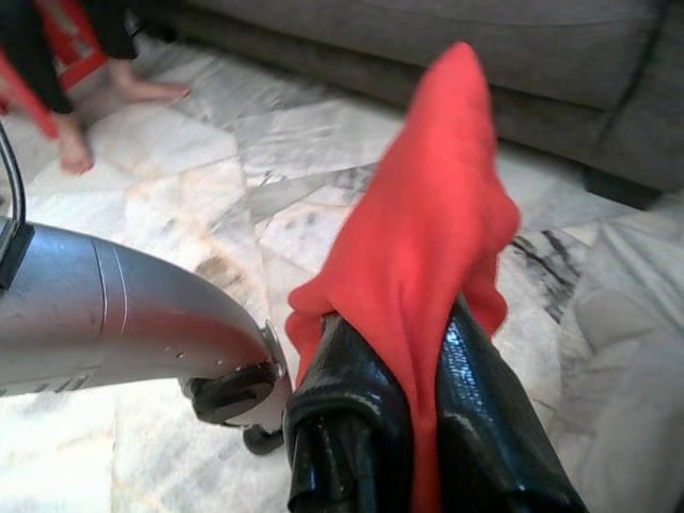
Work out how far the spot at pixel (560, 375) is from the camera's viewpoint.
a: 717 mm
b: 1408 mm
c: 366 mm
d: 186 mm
a
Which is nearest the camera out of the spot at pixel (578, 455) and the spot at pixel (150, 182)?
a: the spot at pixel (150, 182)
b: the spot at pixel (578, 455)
b
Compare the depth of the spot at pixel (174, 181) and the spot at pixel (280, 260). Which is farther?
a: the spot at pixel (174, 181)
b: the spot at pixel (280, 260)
a
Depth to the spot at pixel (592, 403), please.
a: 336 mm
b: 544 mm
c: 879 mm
b
